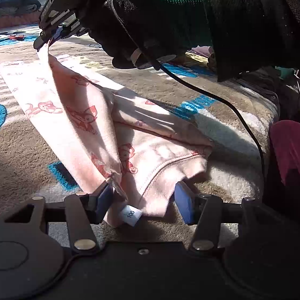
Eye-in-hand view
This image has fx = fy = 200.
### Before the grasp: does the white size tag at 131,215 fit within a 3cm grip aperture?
yes

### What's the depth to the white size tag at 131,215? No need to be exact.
5in, roughly.

